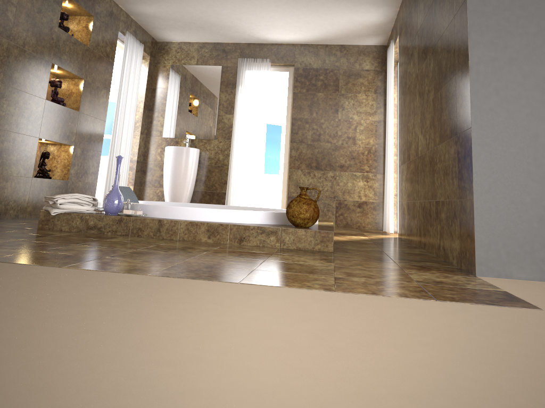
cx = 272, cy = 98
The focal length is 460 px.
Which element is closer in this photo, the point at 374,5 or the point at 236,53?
the point at 374,5

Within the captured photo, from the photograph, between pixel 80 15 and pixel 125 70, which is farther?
pixel 125 70

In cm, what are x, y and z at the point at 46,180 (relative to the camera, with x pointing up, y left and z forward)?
(-77, 212, 431)

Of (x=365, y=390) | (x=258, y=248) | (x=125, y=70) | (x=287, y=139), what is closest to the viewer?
(x=365, y=390)

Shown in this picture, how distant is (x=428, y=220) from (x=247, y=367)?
2760 mm

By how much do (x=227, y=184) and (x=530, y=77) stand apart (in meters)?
4.49

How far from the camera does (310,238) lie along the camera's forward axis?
2.90 m

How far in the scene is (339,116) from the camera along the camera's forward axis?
6.27 m

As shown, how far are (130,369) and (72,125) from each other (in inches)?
171

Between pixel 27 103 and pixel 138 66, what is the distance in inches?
86.7

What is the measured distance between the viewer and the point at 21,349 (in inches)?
32.8

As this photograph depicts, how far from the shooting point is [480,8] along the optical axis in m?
2.46

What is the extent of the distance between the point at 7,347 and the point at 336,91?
5.71m

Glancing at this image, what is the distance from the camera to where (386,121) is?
568 centimetres

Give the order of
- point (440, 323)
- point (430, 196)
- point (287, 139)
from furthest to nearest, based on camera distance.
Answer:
1. point (287, 139)
2. point (430, 196)
3. point (440, 323)

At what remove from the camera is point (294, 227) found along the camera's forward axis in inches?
122

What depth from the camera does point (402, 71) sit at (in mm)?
4824

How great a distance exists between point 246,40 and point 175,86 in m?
1.22

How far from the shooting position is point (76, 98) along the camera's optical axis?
4856 millimetres

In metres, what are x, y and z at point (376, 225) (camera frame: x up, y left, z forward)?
(-1.63, -1.33, 5.90)

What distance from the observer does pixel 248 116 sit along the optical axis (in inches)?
252

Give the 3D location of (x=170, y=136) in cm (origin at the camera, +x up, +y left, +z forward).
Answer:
(-54, 144, 650)

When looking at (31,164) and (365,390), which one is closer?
(365,390)
